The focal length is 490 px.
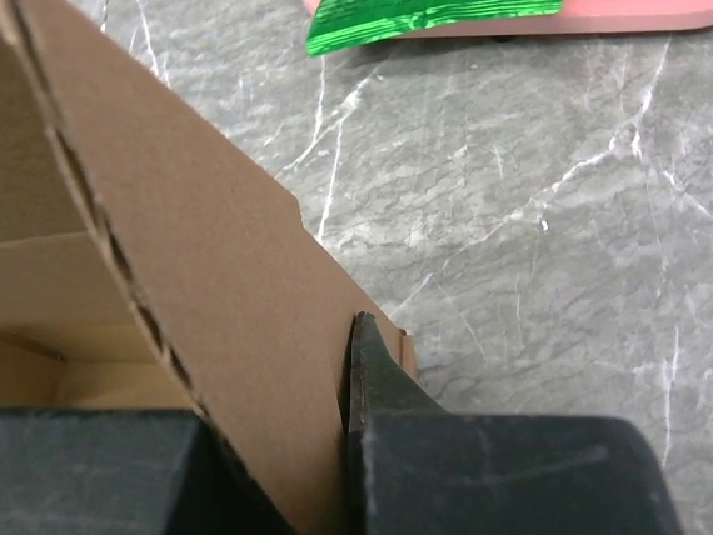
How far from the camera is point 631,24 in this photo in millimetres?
359

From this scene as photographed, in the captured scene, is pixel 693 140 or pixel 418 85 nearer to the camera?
pixel 693 140

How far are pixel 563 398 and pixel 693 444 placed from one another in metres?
0.070

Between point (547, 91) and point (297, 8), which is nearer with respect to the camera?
point (547, 91)

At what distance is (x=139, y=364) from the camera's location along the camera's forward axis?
0.341 metres

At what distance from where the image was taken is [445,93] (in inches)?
15.30

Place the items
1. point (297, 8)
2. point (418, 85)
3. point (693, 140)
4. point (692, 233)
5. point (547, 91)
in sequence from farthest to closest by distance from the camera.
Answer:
point (297, 8)
point (418, 85)
point (547, 91)
point (693, 140)
point (692, 233)

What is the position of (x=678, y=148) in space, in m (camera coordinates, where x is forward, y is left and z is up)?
(0.333, -0.223, 0.083)

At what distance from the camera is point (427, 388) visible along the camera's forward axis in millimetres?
302

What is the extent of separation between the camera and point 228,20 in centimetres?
47.2

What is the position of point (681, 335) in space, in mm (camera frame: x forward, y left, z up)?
(285, -193, -40)

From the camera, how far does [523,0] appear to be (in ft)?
1.045

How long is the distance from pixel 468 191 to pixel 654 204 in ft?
0.402

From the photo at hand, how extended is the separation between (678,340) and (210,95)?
1.326 ft

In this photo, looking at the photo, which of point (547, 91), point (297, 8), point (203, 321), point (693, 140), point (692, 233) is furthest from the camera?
point (297, 8)

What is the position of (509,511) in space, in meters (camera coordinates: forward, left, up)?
(0.030, -0.009, -0.015)

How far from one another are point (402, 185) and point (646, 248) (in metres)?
0.168

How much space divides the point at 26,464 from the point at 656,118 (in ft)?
1.345

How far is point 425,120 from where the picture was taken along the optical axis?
0.382m

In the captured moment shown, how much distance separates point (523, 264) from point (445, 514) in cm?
31.0

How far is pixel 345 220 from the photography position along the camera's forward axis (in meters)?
0.359

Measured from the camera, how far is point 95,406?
336 mm

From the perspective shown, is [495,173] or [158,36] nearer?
[495,173]
